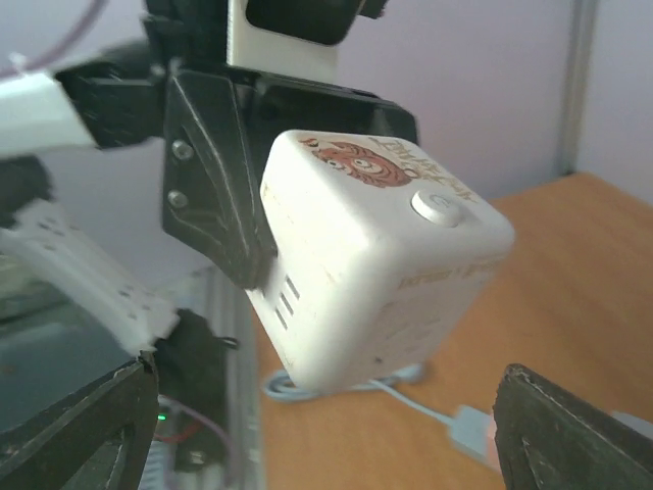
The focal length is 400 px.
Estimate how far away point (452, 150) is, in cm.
76.9
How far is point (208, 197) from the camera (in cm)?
14.9
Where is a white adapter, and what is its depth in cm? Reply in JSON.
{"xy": [389, 244], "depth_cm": 8.4}
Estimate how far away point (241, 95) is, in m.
0.143
